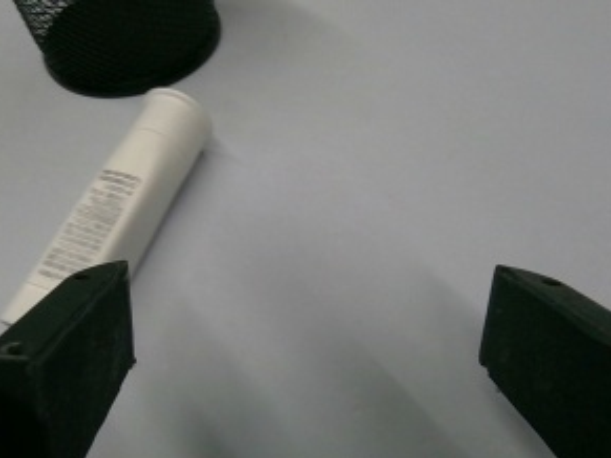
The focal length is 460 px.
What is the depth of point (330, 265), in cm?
14.1
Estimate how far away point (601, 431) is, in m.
0.063
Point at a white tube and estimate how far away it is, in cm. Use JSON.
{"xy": [106, 232], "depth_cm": 12.8}
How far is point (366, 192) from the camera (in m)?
0.156
